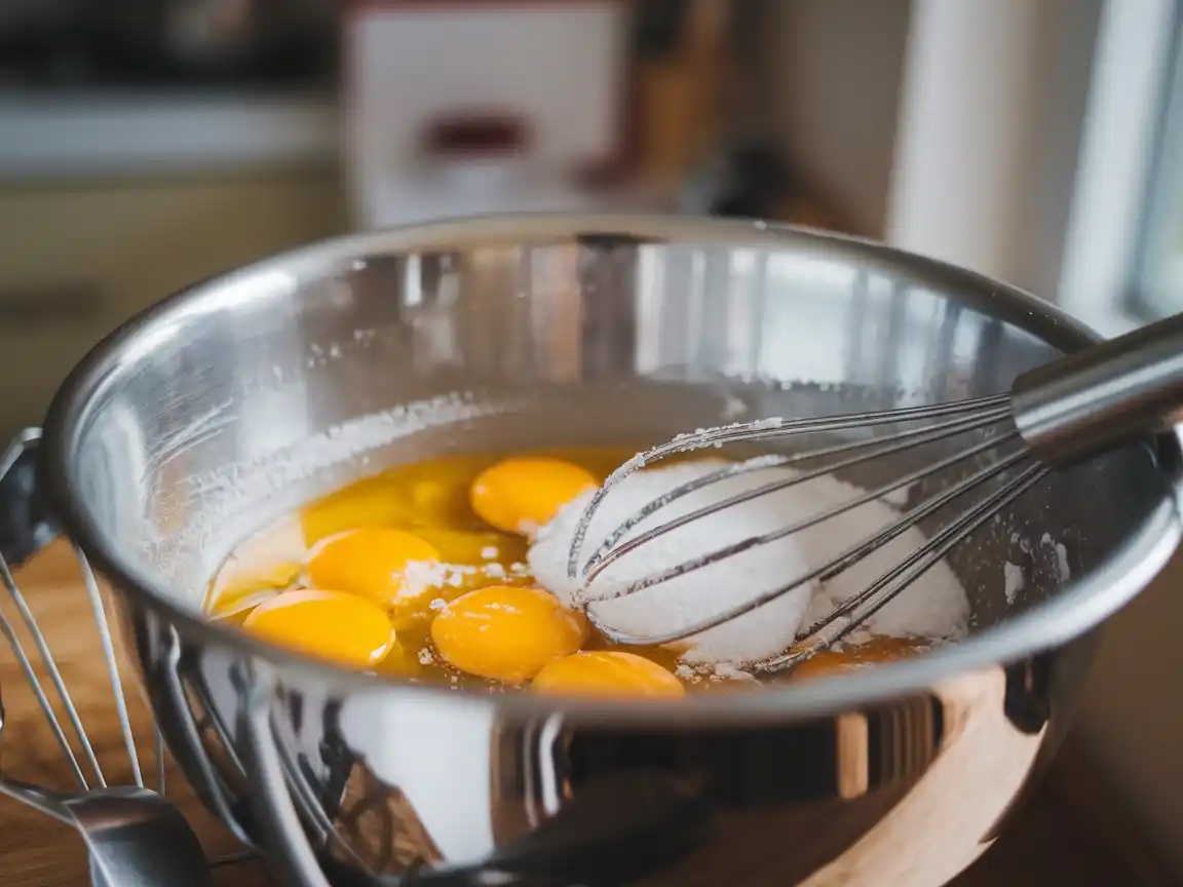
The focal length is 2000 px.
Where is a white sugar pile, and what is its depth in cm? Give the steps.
Location: (752, 566)
Edge pixels: (535, 544), (964, 590)
Apparent size = √((964 − 535)² + (590 − 544)²) = 431 px
Real size ≈ 11.2 cm
Distance = focal length × real size ÷ apparent size = 2000 × 11.2 ÷ 431 = 52.0 cm
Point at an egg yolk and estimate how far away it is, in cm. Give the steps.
Location: (506, 631)
Edge pixels: (432, 635), (586, 628)
Apparent size = √((586 − 432)² + (635 − 628)²) = 154 px
Real size ≈ 3.8 cm
Distance = focal length × real size ÷ apparent size = 2000 × 3.8 ÷ 154 = 49.4 cm
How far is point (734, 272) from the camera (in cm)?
54.3
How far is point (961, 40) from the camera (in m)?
0.69
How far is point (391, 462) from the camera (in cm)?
57.4
